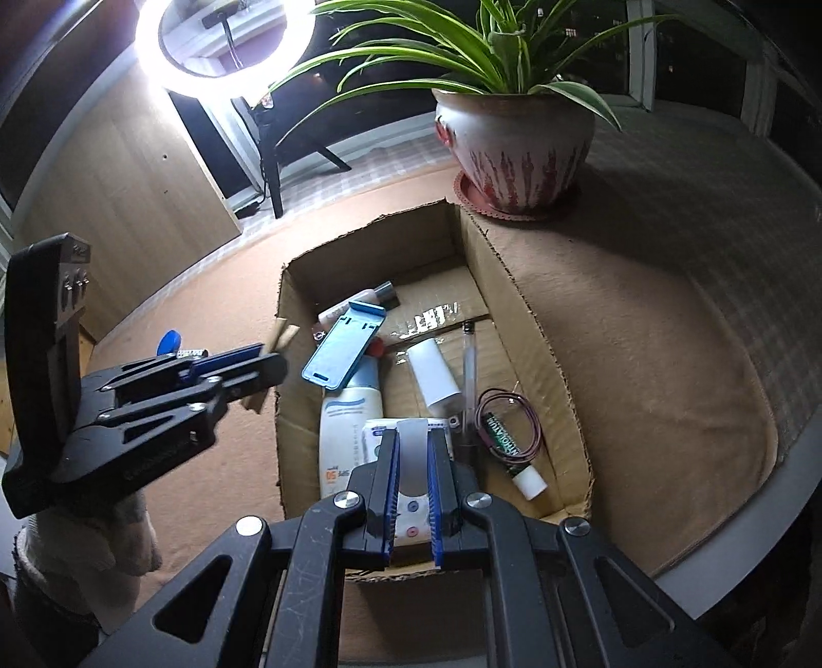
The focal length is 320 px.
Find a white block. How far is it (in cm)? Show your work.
Position in the image: (434, 374)
Edges: (416, 344), (452, 416)
Apparent size = sqrt((452 - 416)^2 + (416 - 344)^2) = 80 px
Actual size ≈ 5.5 cm
Distance = focal length * actual size / apparent size = 320 * 5.5 / 80 = 22.0 cm
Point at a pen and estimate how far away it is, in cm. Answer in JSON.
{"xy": [469, 359], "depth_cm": 23.3}
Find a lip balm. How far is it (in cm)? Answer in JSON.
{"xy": [514, 452], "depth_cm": 18.7}
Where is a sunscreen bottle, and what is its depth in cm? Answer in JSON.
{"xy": [349, 426], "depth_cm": 20.6}
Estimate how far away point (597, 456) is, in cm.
18.7
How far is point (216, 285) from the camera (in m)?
0.404
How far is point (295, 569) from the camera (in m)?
0.052
